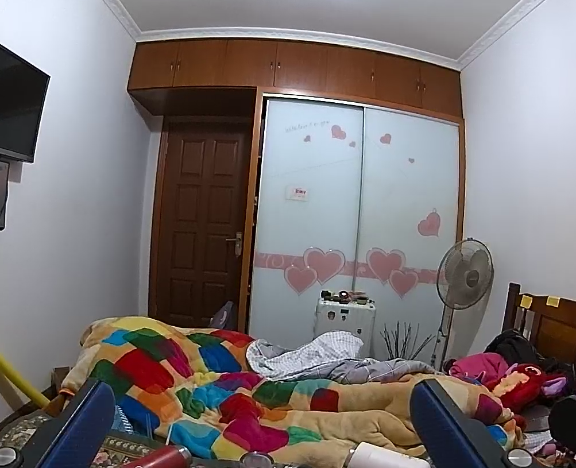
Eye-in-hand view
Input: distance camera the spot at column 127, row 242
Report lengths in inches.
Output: 106.3 inches or so.
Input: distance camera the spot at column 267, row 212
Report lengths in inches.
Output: 95.3 inches or so.
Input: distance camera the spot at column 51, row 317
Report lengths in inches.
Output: 62.5 inches or so.
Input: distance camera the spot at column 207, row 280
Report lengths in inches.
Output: 117.6 inches or so.
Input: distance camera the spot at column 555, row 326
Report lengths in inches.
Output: 47.7 inches or so.
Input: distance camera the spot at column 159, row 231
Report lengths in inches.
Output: 118.0 inches or so.
